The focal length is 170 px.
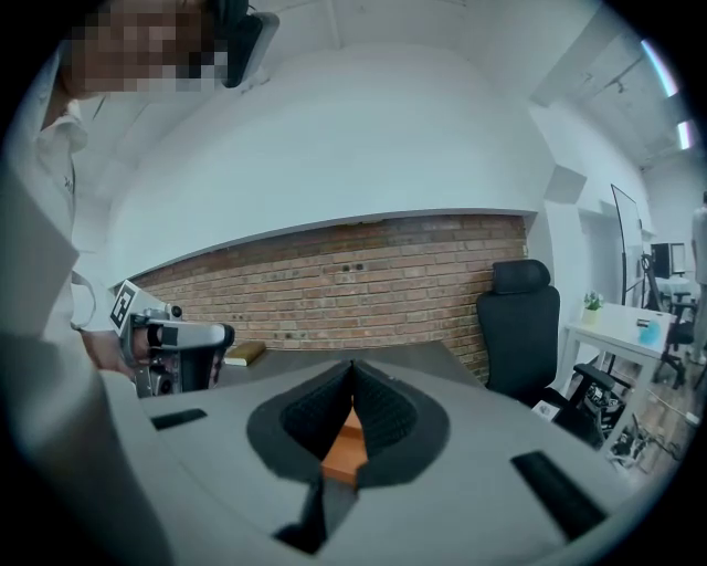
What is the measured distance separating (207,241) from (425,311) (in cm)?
129.9

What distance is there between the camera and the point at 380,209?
68.5 centimetres

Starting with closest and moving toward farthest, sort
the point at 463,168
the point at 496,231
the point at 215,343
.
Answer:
the point at 215,343 < the point at 463,168 < the point at 496,231

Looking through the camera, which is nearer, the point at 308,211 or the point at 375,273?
the point at 308,211

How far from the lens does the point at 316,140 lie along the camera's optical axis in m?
0.691

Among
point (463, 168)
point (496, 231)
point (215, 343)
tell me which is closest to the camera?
point (215, 343)

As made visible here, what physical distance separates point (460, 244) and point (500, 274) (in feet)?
0.831

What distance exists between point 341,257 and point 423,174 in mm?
563

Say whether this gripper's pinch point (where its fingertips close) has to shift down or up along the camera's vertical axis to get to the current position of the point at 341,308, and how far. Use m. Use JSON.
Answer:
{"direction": "down", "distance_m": 0.094}

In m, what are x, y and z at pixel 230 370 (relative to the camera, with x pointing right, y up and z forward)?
(-0.617, -0.450, 0.663)

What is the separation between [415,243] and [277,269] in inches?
29.87

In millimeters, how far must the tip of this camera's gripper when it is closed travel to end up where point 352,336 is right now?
798

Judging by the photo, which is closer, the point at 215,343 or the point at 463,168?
the point at 215,343

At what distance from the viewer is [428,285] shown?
31.79 inches

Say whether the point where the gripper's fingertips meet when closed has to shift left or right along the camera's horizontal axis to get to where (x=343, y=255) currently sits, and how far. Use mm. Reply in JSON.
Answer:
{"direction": "left", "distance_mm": 48}

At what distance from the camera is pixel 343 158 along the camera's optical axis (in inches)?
26.99

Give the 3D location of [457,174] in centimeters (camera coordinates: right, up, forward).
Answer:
(49.5, 50.8, 63.6)

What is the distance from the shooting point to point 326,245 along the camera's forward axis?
855mm

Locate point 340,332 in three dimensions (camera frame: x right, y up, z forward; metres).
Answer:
(-0.069, -0.275, 0.873)

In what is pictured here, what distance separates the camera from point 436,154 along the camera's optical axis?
0.641m

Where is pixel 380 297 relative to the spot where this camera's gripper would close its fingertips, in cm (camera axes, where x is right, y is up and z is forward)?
(14.4, -3.3, 73.3)

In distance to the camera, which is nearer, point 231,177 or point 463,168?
point 463,168

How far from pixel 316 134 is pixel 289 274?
2.525ft

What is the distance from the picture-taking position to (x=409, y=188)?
66.6cm

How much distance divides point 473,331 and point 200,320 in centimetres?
184.4

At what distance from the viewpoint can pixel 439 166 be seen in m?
0.644

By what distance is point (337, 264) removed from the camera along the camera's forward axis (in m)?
0.856
